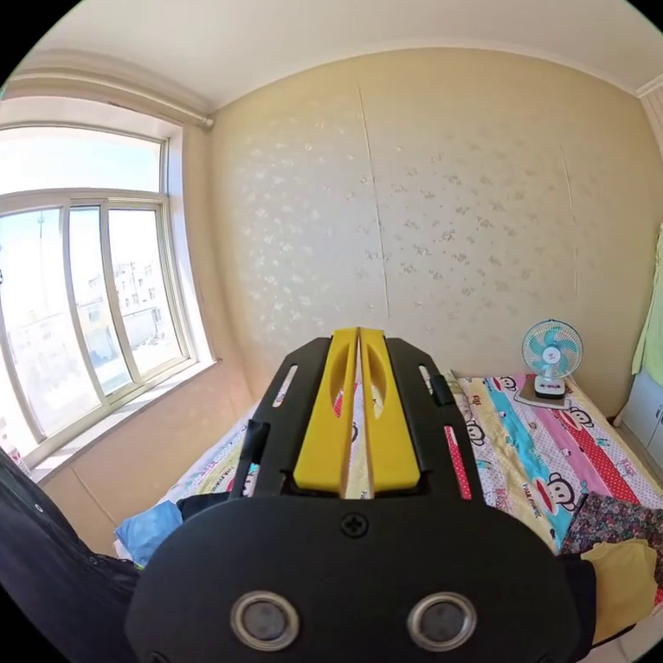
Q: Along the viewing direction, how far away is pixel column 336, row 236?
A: approximately 5.1 feet
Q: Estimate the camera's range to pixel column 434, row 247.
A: approximately 4.5 feet
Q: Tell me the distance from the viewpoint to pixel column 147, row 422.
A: approximately 3.9 feet
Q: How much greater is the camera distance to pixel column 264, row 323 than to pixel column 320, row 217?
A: approximately 1.2 feet
